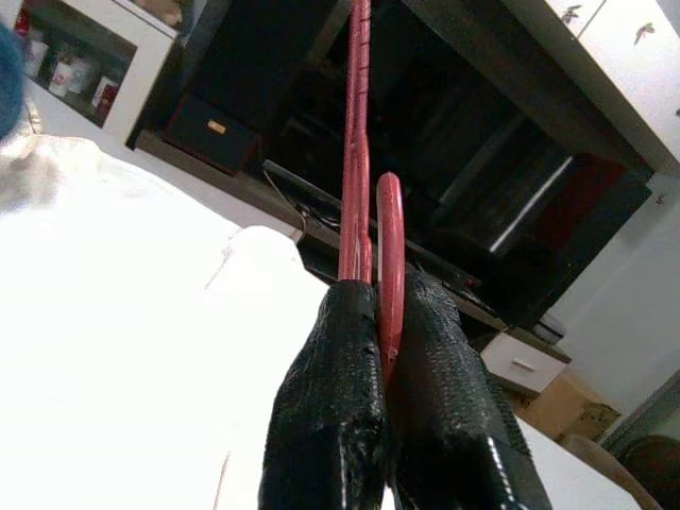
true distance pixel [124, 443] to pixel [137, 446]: 0.6 centimetres
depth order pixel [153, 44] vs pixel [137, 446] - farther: pixel [153, 44]
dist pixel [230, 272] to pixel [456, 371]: 34.4 centimetres
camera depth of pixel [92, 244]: 32.9 centimetres
